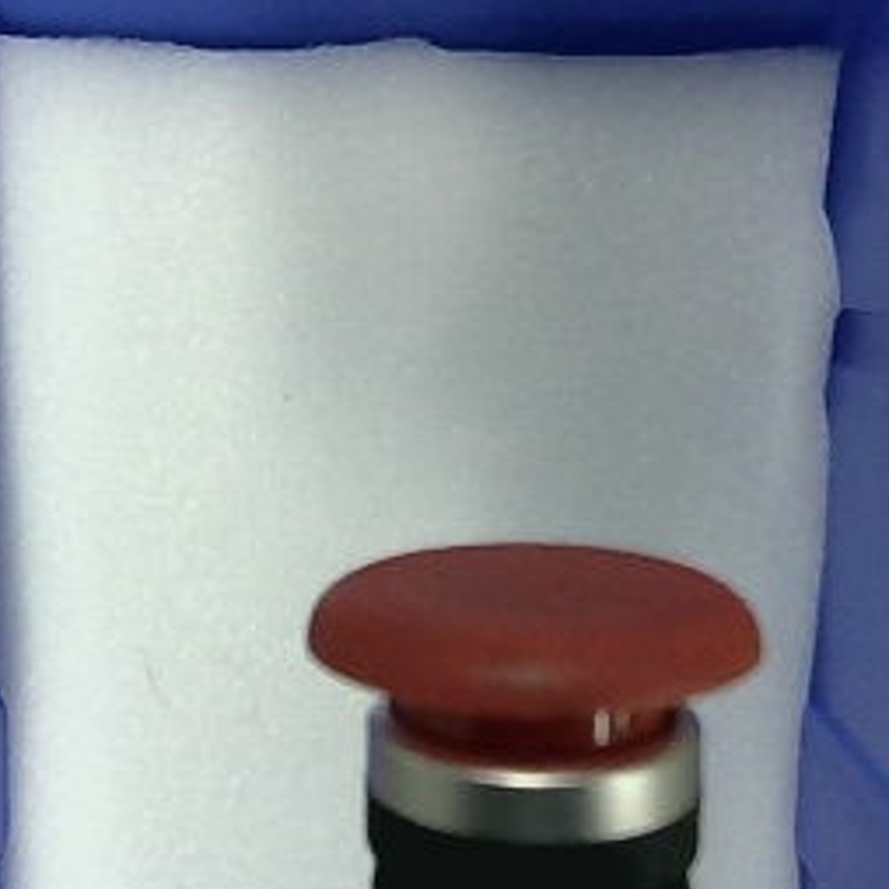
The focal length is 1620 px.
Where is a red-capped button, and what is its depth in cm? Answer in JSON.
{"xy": [477, 635], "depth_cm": 13.3}
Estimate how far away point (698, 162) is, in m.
0.324
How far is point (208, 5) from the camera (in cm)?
31.4
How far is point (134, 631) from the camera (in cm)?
33.9
